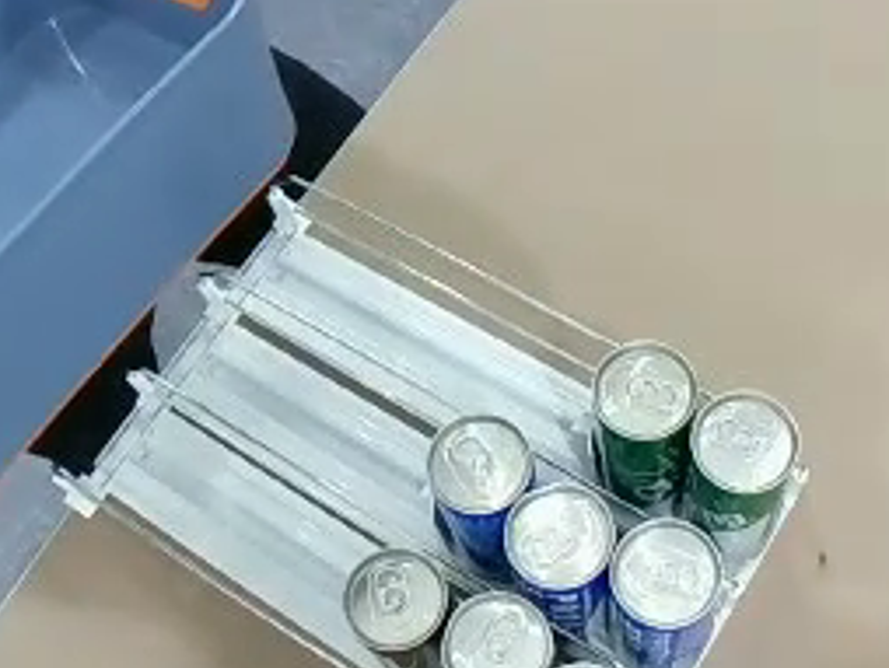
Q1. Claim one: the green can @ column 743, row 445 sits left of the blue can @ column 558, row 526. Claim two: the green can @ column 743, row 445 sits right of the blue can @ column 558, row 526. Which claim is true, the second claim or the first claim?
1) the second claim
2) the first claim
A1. 1

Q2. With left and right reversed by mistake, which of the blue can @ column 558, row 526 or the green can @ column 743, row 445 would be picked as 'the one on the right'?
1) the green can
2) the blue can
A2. 2

